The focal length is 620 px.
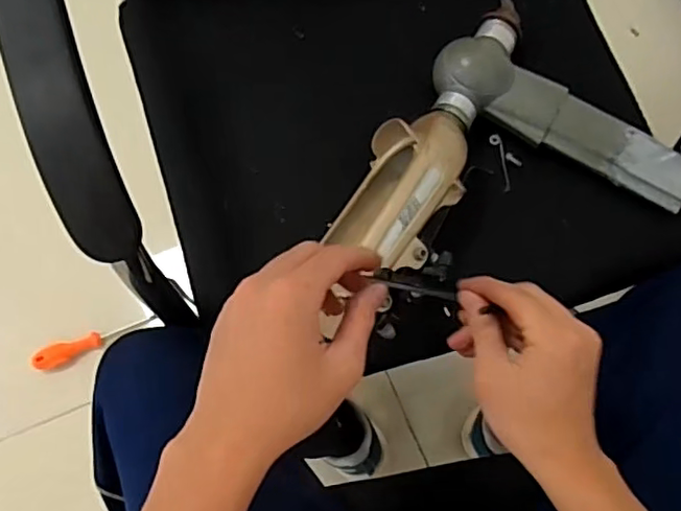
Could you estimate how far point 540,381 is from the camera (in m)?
0.350

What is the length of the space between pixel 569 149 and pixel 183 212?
0.369m

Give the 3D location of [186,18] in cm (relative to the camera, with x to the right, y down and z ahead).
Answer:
(-15.2, -23.3, 67.6)

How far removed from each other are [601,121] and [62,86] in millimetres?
445

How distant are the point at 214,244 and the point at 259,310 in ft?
0.969

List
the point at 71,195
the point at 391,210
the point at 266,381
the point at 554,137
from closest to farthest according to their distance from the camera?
the point at 266,381, the point at 71,195, the point at 391,210, the point at 554,137

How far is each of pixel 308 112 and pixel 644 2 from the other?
0.890 metres

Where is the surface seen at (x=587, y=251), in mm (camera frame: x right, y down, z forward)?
(238, -3, 585)

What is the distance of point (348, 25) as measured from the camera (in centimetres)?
66.5

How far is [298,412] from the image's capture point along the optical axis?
0.310 m

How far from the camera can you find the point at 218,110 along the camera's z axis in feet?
2.084

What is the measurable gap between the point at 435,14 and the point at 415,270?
303mm

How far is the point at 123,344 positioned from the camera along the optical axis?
1.735ft

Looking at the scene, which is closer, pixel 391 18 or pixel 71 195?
pixel 71 195

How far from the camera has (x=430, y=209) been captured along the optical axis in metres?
0.518

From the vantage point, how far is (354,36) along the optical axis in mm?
665

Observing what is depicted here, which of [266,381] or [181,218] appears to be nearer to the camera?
[266,381]

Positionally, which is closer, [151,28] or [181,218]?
[181,218]

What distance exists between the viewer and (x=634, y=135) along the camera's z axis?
578 mm

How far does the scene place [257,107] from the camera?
2.051ft

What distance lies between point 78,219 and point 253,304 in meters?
0.176

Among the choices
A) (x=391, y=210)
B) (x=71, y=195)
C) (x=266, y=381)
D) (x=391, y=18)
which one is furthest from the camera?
(x=391, y=18)

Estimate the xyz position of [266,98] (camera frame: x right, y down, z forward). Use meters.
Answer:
(-0.068, -0.146, 0.627)
